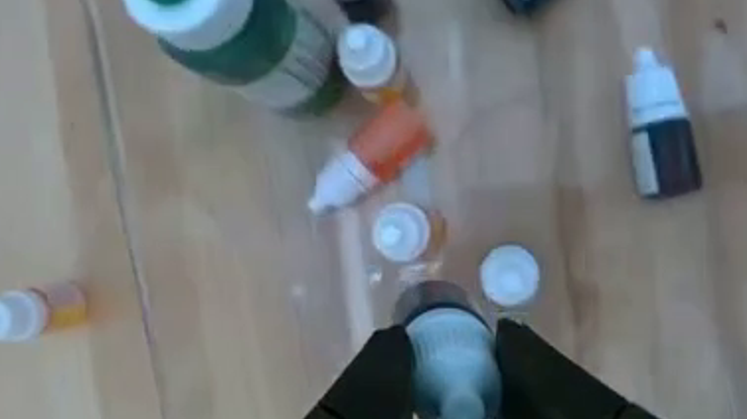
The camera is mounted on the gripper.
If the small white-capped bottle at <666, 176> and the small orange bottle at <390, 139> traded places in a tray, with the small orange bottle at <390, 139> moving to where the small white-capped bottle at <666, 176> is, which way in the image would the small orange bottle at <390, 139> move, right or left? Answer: Right
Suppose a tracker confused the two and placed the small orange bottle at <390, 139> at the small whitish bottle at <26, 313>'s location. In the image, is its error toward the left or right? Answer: Left
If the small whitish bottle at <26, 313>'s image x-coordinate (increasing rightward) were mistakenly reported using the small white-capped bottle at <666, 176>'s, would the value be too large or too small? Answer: Too large
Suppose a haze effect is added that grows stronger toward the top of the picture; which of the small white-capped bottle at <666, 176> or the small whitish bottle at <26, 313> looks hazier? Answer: The small white-capped bottle
